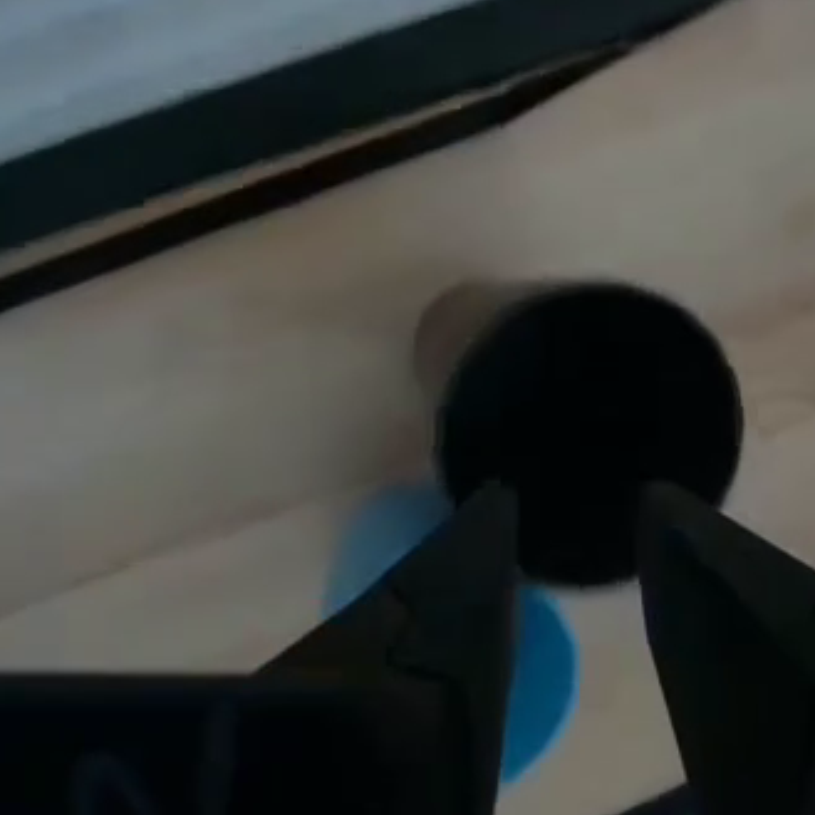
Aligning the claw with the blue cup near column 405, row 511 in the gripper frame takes 2.0 inches to the left and 3.9 inches down.
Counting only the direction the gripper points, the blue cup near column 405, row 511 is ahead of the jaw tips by 7.3 inches.
